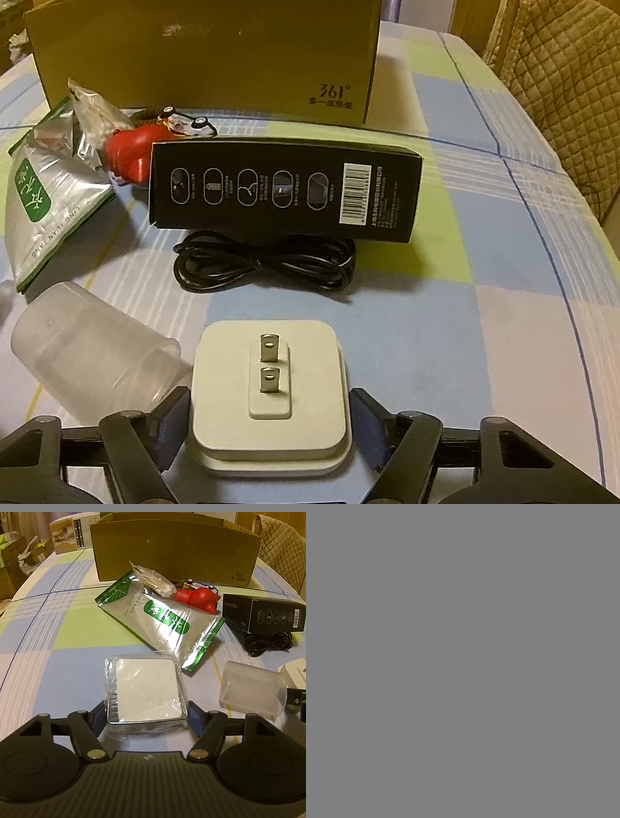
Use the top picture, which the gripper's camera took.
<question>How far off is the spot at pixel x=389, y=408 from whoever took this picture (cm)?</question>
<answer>16.1 cm</answer>
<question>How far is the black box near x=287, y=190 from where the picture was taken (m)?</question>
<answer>0.175 m</answer>
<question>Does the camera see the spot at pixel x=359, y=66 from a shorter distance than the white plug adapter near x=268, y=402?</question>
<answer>no</answer>
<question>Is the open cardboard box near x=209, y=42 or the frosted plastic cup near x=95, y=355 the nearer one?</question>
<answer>the frosted plastic cup</answer>
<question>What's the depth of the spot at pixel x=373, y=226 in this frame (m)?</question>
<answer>0.180 m</answer>
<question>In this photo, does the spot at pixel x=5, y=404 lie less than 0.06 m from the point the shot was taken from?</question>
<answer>no</answer>
